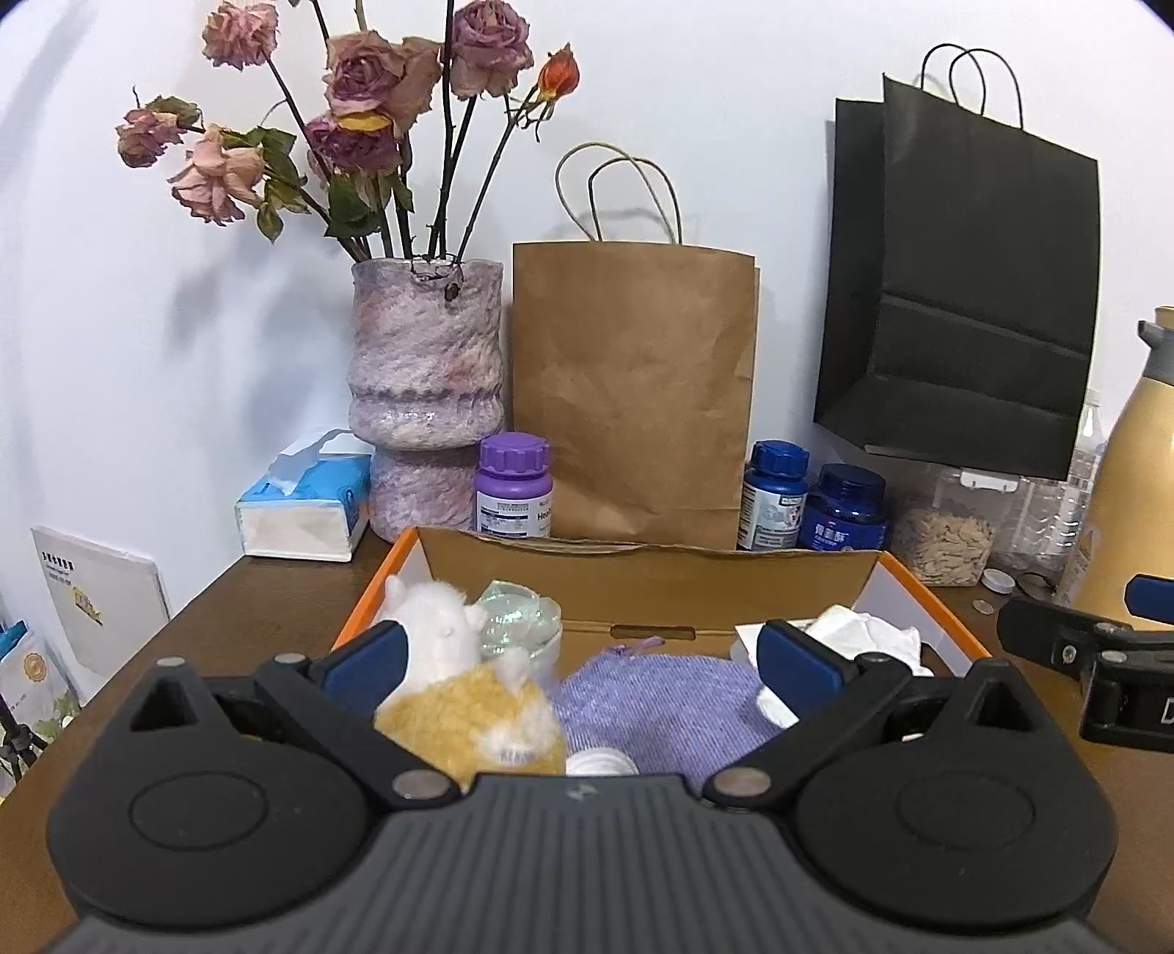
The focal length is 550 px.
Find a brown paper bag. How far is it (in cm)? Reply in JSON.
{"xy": [629, 339], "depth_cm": 41.7}
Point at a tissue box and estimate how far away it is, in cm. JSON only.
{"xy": [315, 521], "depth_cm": 39.8}
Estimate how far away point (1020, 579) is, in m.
0.45
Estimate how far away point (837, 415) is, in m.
0.44
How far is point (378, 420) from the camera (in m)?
0.40
